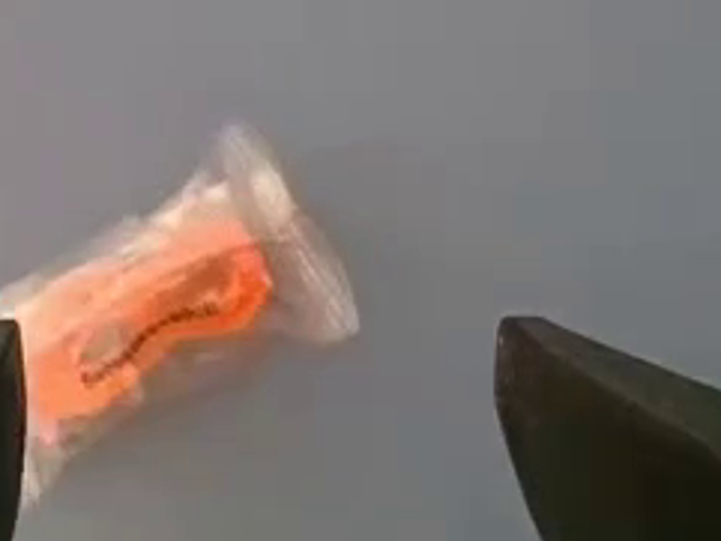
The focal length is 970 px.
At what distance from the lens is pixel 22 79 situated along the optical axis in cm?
17.2

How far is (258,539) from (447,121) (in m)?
0.071

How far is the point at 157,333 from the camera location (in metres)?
0.149

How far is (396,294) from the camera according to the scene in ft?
0.498

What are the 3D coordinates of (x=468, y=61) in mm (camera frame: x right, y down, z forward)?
(16, -32, 154)

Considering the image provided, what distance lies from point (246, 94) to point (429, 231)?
38 millimetres

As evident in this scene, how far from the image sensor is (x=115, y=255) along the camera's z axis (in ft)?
0.502

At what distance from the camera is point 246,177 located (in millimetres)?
156

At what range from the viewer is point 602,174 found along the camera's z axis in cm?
14.7

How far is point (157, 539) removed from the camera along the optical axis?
0.155 meters

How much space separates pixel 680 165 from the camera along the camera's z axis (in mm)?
145

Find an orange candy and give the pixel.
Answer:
(145,309)

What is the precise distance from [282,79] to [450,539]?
7.6 centimetres

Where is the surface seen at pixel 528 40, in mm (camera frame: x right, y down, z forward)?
(25, -35, 152)
